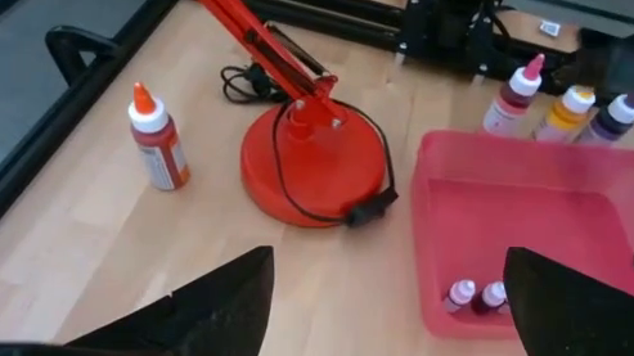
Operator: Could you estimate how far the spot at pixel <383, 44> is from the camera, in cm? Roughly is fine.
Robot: 56
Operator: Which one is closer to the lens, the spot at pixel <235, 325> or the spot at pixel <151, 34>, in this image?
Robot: spot at pixel <235, 325>
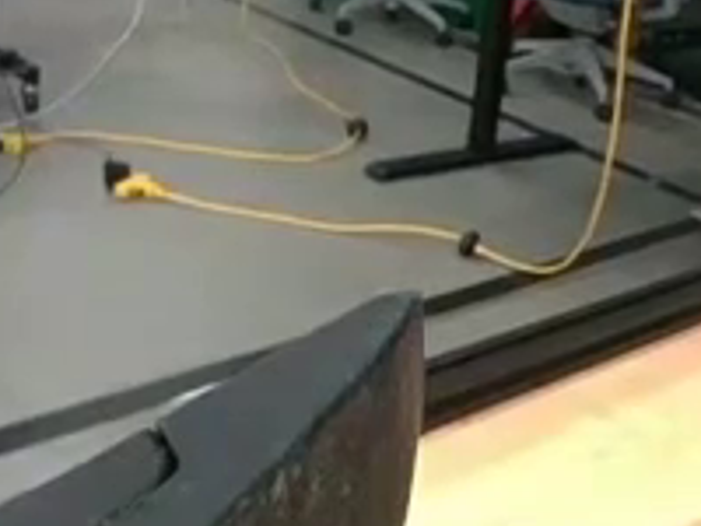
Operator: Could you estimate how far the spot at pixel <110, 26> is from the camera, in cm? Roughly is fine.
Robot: 389
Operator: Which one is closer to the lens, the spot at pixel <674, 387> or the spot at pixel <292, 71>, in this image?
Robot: spot at pixel <674, 387>
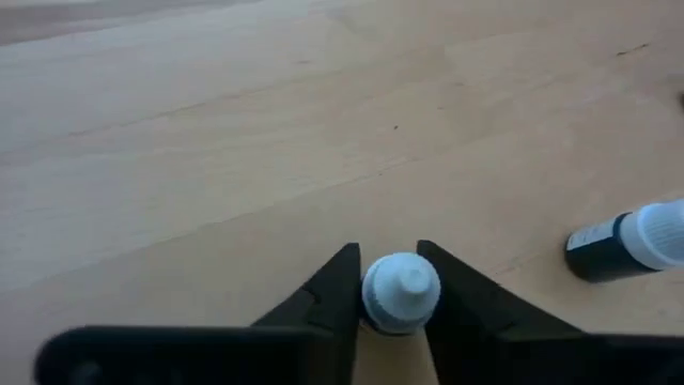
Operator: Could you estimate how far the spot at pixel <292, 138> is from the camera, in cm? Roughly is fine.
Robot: 13
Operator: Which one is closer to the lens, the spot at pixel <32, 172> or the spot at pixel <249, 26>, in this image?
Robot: spot at pixel <32, 172>
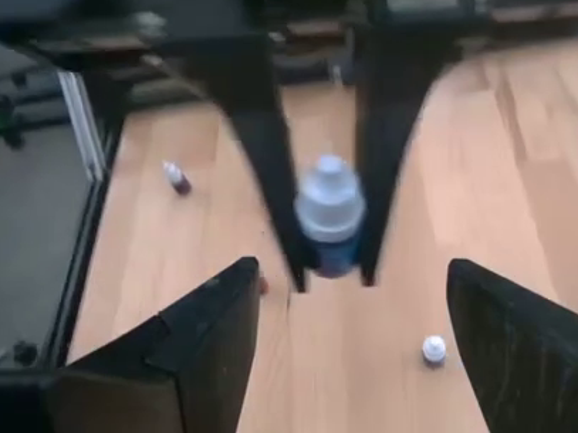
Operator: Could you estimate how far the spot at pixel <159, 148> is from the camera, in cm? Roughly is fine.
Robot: 60
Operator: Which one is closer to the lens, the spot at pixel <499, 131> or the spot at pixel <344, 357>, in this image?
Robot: spot at pixel <344, 357>
